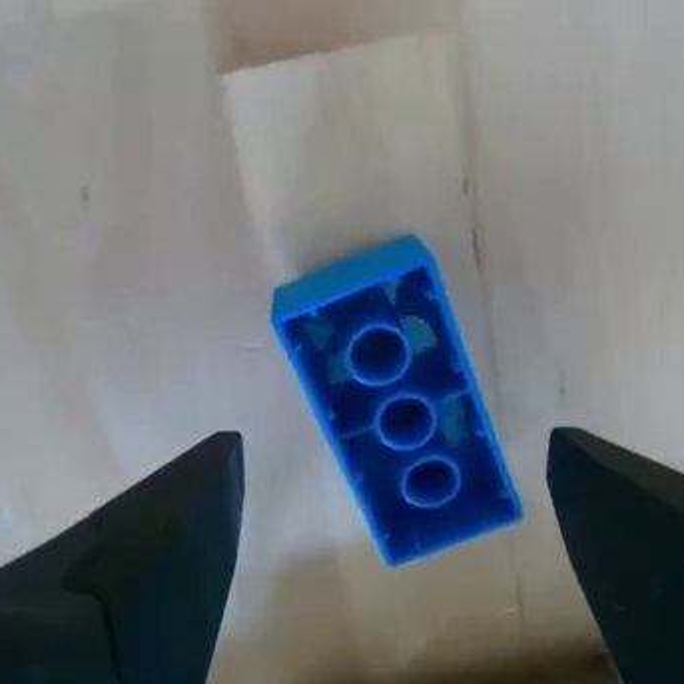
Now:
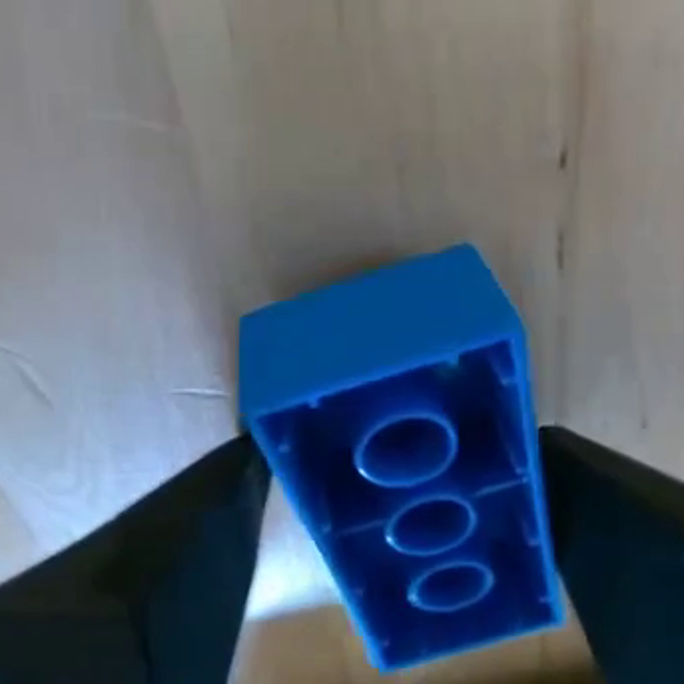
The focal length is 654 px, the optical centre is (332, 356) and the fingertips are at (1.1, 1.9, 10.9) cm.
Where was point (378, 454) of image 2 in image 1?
[361, 360]
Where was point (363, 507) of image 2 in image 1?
[357, 416]
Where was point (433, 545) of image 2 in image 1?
[411, 441]
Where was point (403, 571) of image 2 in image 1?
[393, 466]
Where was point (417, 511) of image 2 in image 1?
[394, 408]
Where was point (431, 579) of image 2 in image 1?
[414, 473]
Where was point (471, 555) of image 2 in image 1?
[440, 451]
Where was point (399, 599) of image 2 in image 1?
[394, 493]
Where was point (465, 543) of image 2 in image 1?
[433, 438]
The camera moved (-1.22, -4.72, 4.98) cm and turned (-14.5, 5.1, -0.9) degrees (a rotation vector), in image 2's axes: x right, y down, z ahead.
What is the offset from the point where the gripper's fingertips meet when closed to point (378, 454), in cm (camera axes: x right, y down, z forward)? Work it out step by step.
Match in image 1: (361, 360)
Lens distortion: small
With the camera's turn undone = (361, 360) rotated by (14.5, -5.1, 0.9) degrees = (304, 191)
Shift in y = 191 - 454 = -263 px
Pixels from centre = 191 - 356 = -165 px
Depth = (focal length * move down - pixels from centre * move ahead) / shift = (654 * (-4.72) - (-165) * 4.98) / (-263) = (-3086.88 - (-821.7)) / (-263) = -2265.18 / (-263) = 8.6 cm
Right of the camera = (x - centre x) * depth / focal length = (378 - 332) * 8.6 / 654 = 0.6 cm
Down from the camera = (y - centre y) * depth / focal length = (454 - 356) * 8.6 / 654 = 1.3 cm
Offset = (right, down, depth) - fingertips = (0.6, 1.3, 8.6) - (1.1, 1.9, 10.9) = (-0.5, -0.6, -2.3) cm
Between the fingers? maybe
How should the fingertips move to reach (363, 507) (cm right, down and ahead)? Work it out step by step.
Match in image 1: (357, 416)
Lens distortion: small
With the camera's turn undone = (357, 416) rotated by (14.5, -5.1, 0.9) degrees = (299, 249)
Shift in y = 249 - 507 = -258 px
Pixels from centre = 249 - 356 = -107 px
Depth = (focal length * move down - pixels from centre * move ahead) / shift = (654 * (-4.72) - (-107) * 4.98) / (-258) = (-3086.88 - (-532.86)) / (-258) = -2554.02 / (-258) = 9.9 cm
Right of the camera = (x - centre x) * depth / focal length = (363 - 332) * 9.9 / 654 = 0.5 cm
Down from the camera = (y - centre y) * depth / focal length = (507 - 356) * 9.9 / 654 = 2.3 cm
Offset = (right, down, depth) - fingertips = (0.5, 2.3, 9.9) - (1.1, 1.9, 10.9) = (-0.6, 0.4, -1.0) cm
Between the fingers? yes
